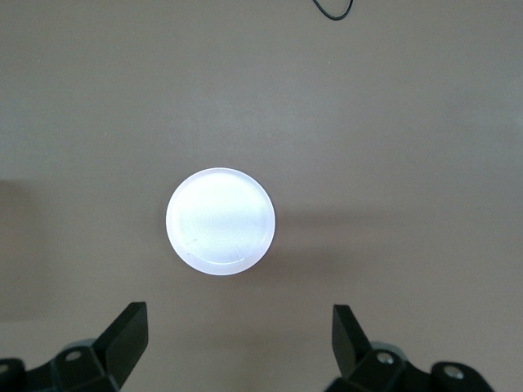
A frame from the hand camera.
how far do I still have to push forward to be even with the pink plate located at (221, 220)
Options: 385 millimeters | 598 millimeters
385 millimeters
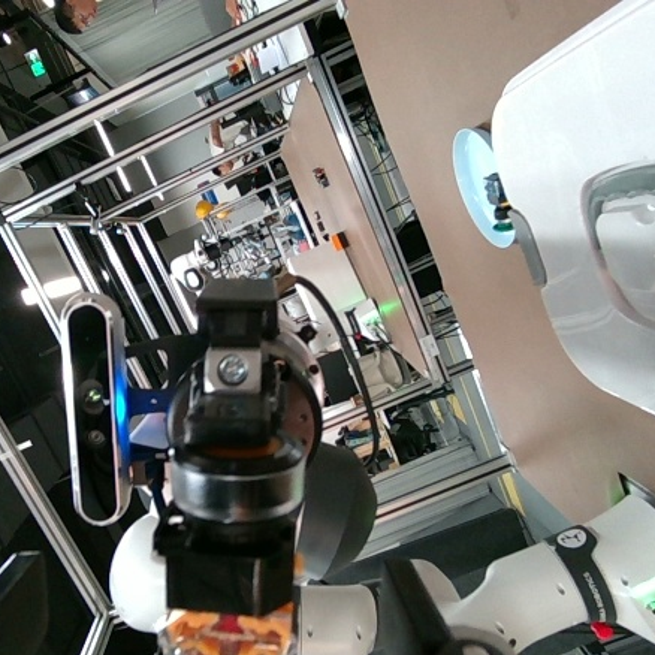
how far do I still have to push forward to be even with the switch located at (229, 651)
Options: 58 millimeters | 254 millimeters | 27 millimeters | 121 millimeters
121 millimeters
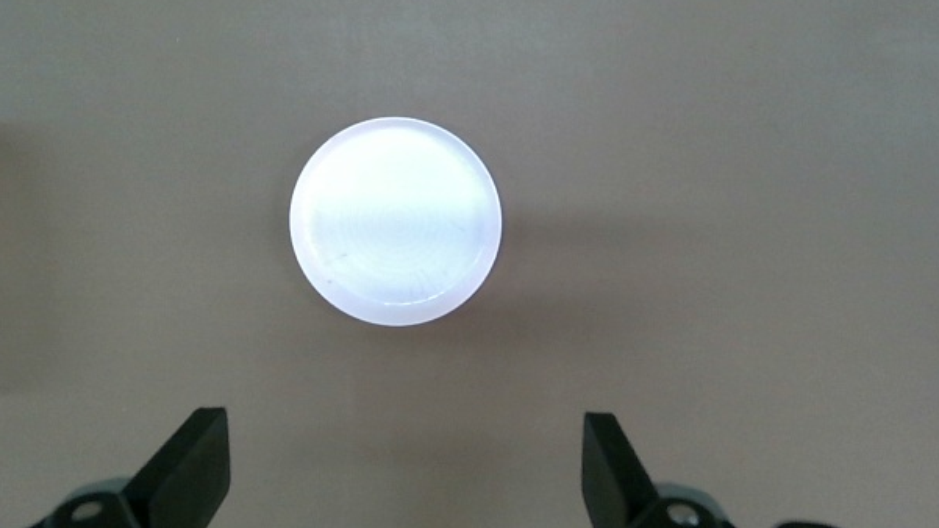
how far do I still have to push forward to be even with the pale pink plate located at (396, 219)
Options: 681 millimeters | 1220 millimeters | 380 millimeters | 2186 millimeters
380 millimeters
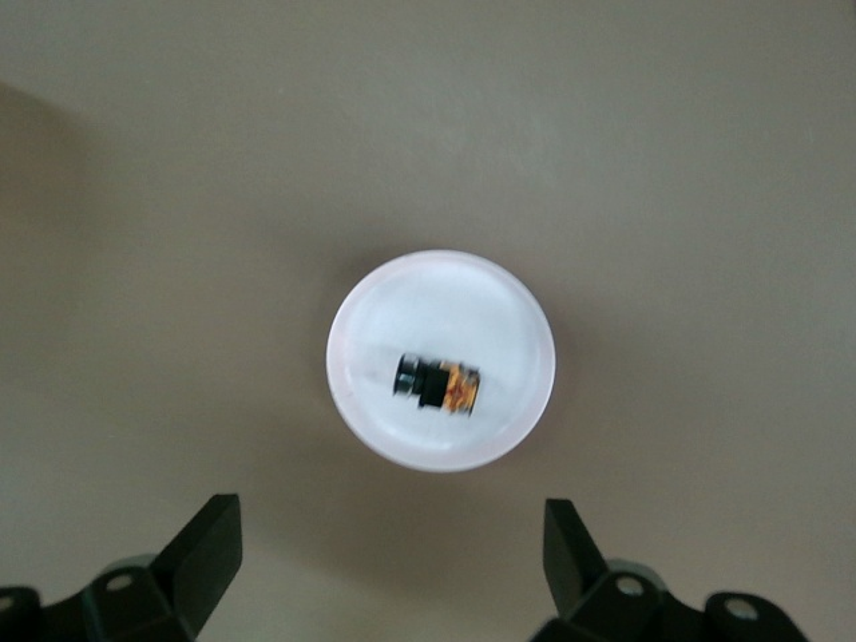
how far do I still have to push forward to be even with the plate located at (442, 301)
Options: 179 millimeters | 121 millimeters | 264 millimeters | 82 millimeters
264 millimeters
